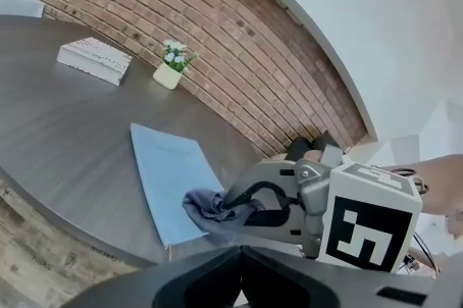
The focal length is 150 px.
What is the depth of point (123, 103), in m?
0.268
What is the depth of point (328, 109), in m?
0.876
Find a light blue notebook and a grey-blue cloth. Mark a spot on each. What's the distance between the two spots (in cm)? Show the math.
Light blue notebook: at (171, 163), depth ≈ 24.1 cm
Grey-blue cloth: at (204, 205), depth ≈ 18.1 cm
Difference across the image ≈ 8.7 cm
Depth difference = 24.1 - 18.1 = 6.0 cm
Distance = sqrt(difference across the image^2 + depth difference^2) = sqrt(8.7^2 + 6.0^2) = 10.6 cm
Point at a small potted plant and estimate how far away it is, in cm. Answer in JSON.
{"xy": [176, 60], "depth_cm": 48.1}
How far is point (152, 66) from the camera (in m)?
0.639
